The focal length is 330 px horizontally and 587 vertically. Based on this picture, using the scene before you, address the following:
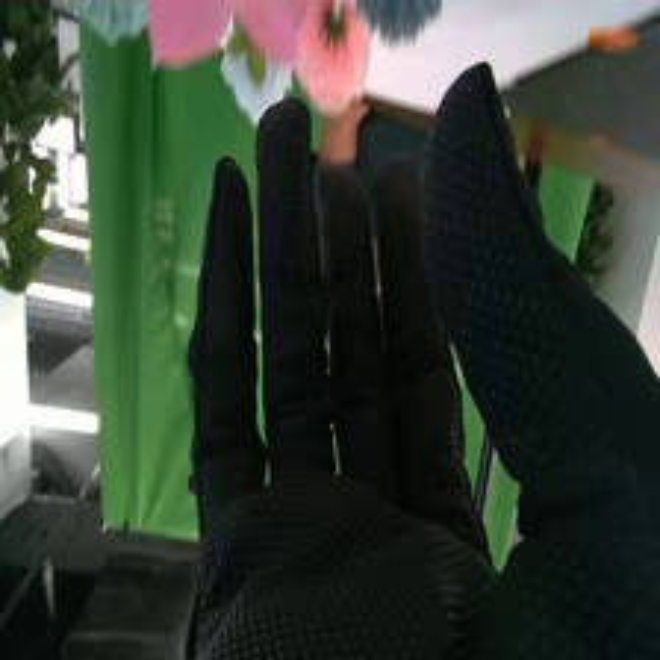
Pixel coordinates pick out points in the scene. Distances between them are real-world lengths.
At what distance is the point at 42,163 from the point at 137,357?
1904 mm

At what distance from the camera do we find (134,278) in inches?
49.39

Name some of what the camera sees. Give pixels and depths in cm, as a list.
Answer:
- white flower [254, 81]: 22.1 cm
- coral-pink flower [334, 60]: 18.6 cm

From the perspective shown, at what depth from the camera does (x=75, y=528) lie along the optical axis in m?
2.76

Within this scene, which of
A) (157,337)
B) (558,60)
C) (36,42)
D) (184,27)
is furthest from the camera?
(36,42)

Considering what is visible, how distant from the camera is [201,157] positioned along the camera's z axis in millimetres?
1256

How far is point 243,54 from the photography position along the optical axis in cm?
21.8

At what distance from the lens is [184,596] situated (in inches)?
97.95

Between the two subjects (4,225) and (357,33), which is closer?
(357,33)

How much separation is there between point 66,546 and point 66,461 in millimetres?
621

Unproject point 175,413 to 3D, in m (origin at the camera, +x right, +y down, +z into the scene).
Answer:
(-0.639, 0.196, 1.342)

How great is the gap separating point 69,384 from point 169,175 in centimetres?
293.2

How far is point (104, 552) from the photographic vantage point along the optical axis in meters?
2.66

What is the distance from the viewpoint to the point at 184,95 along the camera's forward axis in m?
1.22

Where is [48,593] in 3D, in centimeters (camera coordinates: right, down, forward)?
(-214.6, 112.9, 249.2)

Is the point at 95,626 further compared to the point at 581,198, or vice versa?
the point at 95,626

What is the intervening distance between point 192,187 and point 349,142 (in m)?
0.78

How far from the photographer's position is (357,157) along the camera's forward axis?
2.437ft
